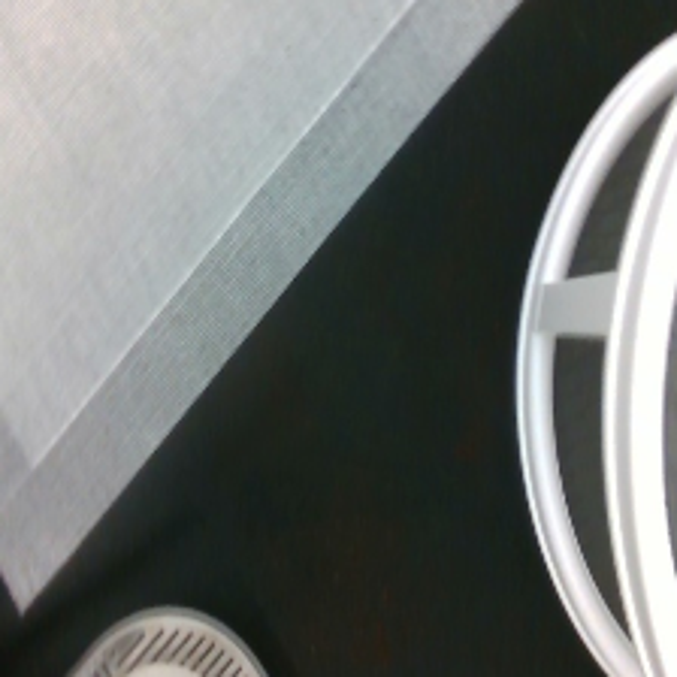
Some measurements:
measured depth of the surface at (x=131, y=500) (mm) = 460
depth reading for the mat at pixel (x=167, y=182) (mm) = 463
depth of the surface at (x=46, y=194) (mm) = 461
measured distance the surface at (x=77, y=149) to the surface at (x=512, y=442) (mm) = 295
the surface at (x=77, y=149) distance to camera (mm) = 462
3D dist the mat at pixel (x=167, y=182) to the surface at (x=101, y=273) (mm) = 55
